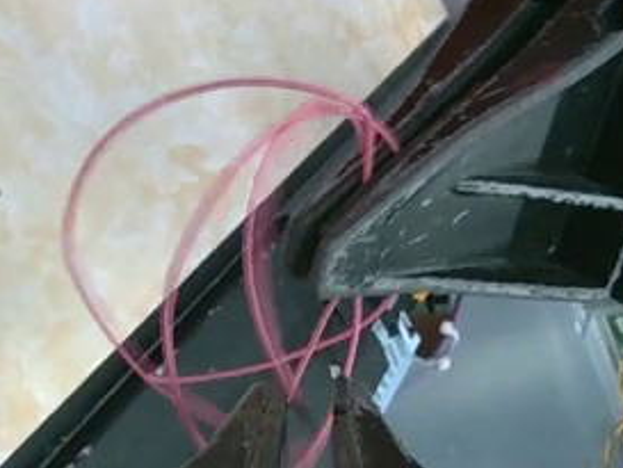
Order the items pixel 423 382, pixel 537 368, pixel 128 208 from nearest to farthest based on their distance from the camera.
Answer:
pixel 128 208 < pixel 423 382 < pixel 537 368

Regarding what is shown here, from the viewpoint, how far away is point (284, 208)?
489mm

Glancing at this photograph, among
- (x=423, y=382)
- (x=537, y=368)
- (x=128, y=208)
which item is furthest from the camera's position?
(x=537, y=368)

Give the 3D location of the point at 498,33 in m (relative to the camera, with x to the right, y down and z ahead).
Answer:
(0.039, -0.042, 0.189)

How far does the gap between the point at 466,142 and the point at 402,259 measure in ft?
0.086

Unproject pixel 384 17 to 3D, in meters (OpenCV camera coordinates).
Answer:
(0.051, -0.152, 0.639)

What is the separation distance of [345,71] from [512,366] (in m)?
0.275

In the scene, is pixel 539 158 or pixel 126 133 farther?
pixel 126 133

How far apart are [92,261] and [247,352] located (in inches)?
3.97

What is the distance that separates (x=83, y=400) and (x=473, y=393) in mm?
354

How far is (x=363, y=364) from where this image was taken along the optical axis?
1.687 ft

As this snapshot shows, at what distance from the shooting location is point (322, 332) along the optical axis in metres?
0.468

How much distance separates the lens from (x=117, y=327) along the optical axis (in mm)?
369

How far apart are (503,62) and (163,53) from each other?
272 mm

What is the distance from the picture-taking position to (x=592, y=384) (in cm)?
85.1

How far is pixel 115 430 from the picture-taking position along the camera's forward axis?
13.91 inches

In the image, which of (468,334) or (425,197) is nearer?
(425,197)

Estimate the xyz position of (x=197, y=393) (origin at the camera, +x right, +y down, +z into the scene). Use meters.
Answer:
(-0.051, 0.072, 0.397)

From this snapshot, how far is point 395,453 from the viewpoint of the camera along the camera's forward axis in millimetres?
107

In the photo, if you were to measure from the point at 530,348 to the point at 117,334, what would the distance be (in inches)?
18.01

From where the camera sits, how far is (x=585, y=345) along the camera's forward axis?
2.818 ft

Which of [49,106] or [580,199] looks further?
[49,106]

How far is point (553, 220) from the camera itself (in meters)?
0.209
